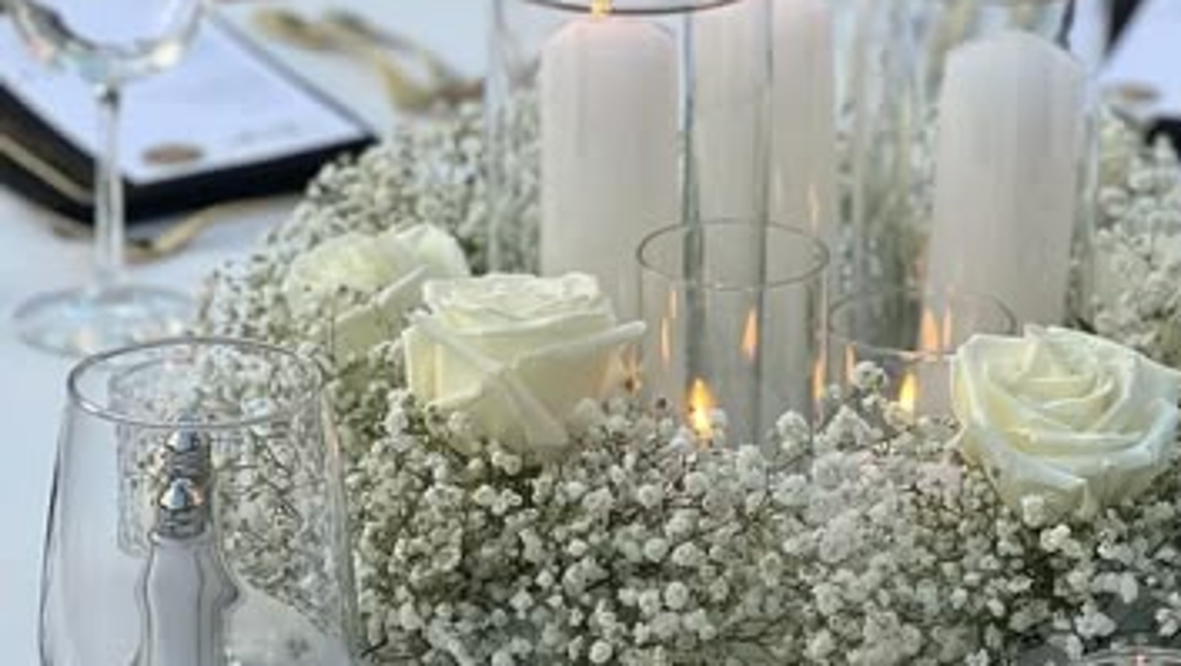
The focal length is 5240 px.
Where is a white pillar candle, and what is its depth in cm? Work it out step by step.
Position in the image: (607, 148)
Endpoints: (613, 18), (617, 316)
Span in pixels = sqrt((617 - 613)**2 + (316 - 18)**2) = 298 px
True span ~ 12.2 cm
Distance = focal length * true span / span in pixels = 5240 * 12.2 / 298 = 214.5 cm
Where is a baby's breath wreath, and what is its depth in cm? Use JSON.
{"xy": [828, 513], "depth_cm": 199.2}
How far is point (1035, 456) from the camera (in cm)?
198.9
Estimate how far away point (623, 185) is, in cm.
214.2
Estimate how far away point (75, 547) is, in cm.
176.4
